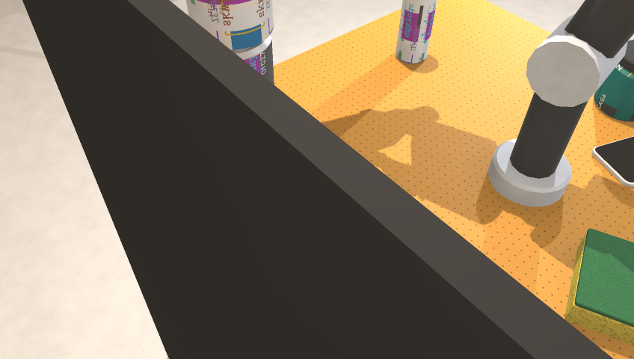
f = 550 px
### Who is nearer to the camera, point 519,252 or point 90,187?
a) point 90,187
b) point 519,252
b

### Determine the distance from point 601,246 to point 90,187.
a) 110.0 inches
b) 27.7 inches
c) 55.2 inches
c

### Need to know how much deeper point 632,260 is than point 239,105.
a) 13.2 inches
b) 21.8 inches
a

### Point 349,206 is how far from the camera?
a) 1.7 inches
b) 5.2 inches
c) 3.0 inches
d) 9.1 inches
d

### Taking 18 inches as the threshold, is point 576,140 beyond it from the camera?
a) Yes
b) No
a

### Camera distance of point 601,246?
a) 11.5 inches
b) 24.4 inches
b

